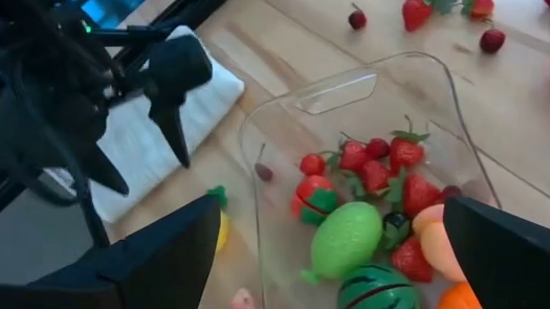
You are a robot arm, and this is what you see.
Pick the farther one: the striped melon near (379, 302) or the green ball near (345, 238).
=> green ball
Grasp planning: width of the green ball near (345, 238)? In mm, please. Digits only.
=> 50
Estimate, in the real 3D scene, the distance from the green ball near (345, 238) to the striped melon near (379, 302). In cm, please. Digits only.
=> 6
